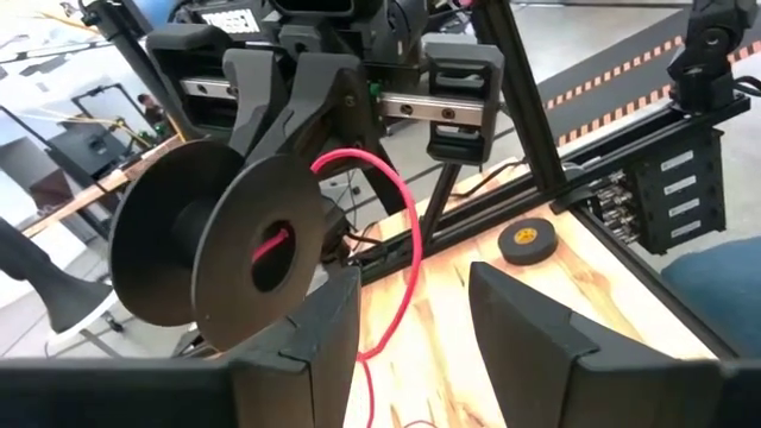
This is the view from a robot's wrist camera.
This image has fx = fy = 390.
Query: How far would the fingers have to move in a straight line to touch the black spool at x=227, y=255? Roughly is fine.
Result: about 6 cm
